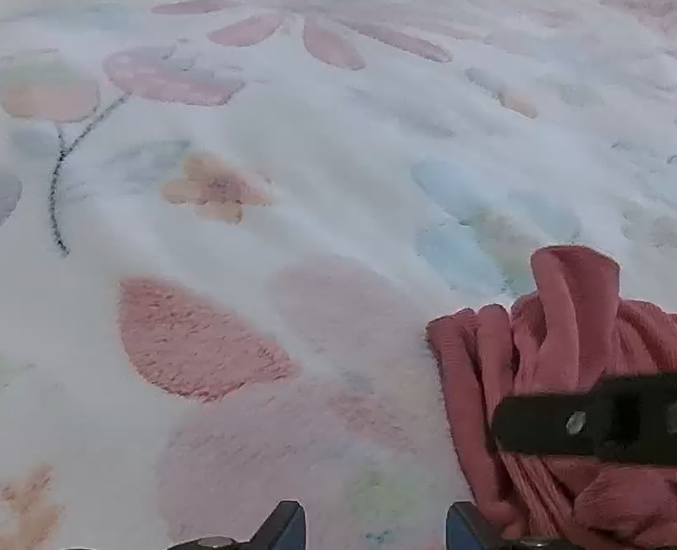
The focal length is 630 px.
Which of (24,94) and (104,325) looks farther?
(24,94)

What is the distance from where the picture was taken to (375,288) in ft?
1.015

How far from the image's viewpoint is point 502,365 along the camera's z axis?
9.84 inches

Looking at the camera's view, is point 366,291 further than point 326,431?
Yes

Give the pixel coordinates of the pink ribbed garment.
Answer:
(591, 376)

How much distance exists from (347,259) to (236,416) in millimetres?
120

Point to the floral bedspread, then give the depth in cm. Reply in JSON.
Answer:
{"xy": [219, 156], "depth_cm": 38.9}

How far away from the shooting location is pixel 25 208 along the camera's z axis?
0.316m

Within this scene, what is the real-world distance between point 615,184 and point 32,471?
474 millimetres

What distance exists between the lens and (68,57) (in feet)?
1.514

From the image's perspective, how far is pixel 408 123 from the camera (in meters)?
0.488

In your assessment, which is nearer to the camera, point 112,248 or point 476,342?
point 476,342

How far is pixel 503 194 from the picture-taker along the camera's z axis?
0.429 meters

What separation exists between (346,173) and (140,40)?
267 mm

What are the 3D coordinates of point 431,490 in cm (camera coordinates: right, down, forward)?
(3.4, 7.8, 22.0)

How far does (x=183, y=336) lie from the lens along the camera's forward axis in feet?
0.850

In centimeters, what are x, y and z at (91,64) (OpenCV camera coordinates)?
(-19.5, -17.2, 45.8)

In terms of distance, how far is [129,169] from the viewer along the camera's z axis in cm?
35.8

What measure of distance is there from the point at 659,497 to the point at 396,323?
0.150 metres
